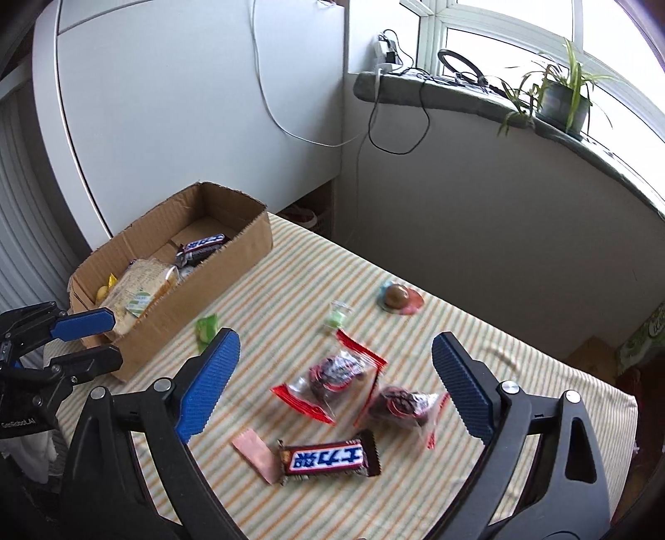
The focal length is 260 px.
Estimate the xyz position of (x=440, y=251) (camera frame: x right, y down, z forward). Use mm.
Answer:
(297, -29, 668)

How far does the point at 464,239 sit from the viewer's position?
0.600m

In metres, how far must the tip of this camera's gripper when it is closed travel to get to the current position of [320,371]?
0.079

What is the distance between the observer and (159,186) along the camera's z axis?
333 mm

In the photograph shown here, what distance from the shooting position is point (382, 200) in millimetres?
698

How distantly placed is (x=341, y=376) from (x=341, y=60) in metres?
0.687

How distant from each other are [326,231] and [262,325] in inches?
26.30

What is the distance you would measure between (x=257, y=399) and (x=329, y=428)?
0.068 meters

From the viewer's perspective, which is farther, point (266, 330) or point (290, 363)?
point (266, 330)

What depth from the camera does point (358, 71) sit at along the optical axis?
1.824 ft

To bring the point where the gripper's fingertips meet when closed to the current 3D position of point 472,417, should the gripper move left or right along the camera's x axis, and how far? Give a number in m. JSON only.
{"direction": "right", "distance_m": 0.046}

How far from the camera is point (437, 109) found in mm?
465

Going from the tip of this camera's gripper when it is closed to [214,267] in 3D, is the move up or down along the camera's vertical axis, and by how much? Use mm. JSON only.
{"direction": "up", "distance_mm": 31}

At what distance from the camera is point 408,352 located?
0.751 ft

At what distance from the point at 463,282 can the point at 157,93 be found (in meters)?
0.822

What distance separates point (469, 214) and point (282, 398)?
57.5 cm

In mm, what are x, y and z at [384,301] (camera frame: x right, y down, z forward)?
(54, 42, 268)

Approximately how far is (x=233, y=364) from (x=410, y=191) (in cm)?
62.4

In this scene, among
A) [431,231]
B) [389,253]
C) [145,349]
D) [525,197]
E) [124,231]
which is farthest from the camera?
[389,253]

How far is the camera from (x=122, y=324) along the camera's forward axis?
0.627ft

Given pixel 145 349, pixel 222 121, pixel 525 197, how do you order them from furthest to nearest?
pixel 525 197 → pixel 222 121 → pixel 145 349

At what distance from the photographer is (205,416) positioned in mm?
70

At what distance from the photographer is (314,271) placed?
0.300 meters

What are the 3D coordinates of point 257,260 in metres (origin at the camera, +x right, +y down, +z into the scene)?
(-0.094, -0.002, 0.305)

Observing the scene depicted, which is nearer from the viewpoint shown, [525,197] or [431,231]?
[525,197]

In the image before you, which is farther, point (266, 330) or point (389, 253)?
point (389, 253)

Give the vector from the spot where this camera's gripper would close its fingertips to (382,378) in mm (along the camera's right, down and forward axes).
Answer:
(42, 68, 82)
